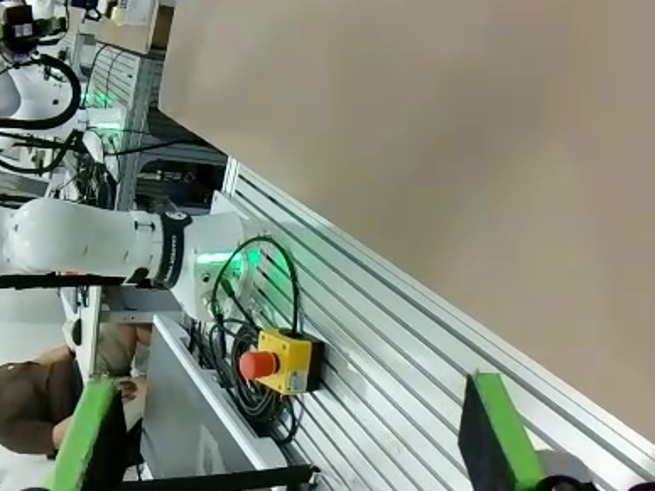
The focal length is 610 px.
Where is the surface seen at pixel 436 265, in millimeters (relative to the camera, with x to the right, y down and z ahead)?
(80, 15, 447)

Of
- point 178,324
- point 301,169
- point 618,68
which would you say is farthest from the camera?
point 178,324

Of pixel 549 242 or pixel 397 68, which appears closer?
pixel 549 242

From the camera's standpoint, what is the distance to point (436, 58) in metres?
0.45

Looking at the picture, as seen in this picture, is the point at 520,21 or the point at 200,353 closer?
the point at 520,21

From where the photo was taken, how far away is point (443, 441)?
614 millimetres

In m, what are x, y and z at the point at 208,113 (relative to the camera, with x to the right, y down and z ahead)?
(-0.172, -0.192, 0.866)

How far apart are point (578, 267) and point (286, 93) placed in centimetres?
41.7

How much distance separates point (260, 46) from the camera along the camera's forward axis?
28.39 inches

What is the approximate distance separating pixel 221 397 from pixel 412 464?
0.46 metres

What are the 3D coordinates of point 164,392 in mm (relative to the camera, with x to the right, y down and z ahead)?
(-344, 317, 1254)

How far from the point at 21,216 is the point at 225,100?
1.194 feet

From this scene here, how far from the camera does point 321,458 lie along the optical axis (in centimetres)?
81.3

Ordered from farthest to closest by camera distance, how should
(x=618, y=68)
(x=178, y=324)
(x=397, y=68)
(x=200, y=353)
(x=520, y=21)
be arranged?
(x=178, y=324)
(x=200, y=353)
(x=397, y=68)
(x=520, y=21)
(x=618, y=68)

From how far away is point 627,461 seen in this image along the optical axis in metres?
0.42

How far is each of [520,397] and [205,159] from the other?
176.2 centimetres

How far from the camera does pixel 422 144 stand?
0.47m

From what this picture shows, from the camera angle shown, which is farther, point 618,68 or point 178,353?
point 178,353

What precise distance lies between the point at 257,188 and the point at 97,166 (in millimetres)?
1267

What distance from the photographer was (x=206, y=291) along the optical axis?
3.330 feet

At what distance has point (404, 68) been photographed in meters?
0.49

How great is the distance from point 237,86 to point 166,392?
72.7 centimetres

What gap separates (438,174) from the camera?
45.1 centimetres
